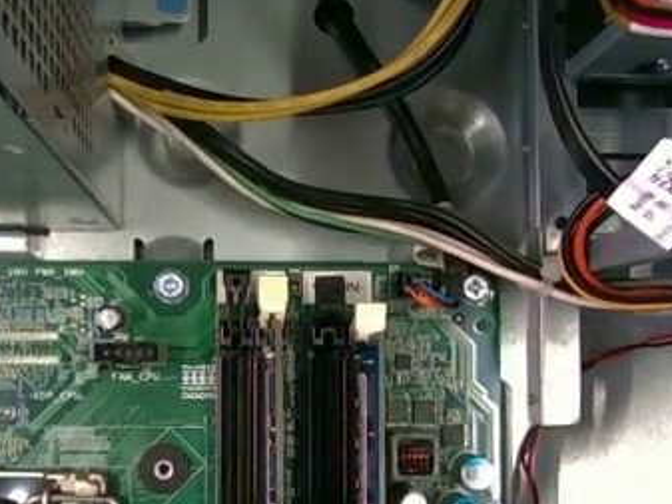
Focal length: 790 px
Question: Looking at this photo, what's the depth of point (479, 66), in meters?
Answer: approx. 0.215 metres

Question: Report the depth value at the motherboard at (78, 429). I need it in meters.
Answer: approx. 0.179 metres

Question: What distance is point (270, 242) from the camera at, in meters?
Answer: approx. 0.200 metres

